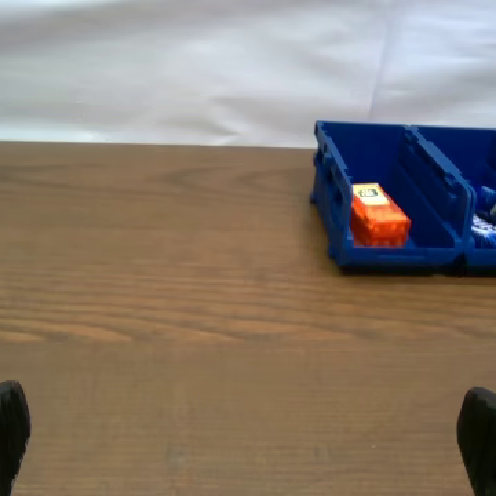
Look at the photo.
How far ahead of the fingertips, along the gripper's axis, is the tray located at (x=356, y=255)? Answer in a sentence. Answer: In the gripper's forward direction, the gap from the tips to the tray located at (x=356, y=255) measures 25.5 centimetres.
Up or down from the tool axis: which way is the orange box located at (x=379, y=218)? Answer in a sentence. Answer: To aim directly at the orange box located at (x=379, y=218), the end effector must shift, in its own frame, down.
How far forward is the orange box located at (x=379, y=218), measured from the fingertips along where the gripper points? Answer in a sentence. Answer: In the pointing direction, the distance still to close between the jaws and the orange box located at (x=379, y=218) is 28.5 centimetres.
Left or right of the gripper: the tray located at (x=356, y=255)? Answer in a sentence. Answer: The side of the gripper that the tray located at (x=356, y=255) is on is the right.
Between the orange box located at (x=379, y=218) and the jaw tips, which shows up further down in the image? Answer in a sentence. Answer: In the image, the jaw tips appear further down.
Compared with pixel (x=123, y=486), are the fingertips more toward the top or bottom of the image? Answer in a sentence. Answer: The fingertips are closer to the top edge than pixel (x=123, y=486).
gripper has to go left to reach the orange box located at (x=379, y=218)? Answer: no
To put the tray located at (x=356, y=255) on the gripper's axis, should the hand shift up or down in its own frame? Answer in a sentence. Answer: In the gripper's own frame, pointing straight at the tray located at (x=356, y=255) requires the gripper to move down.
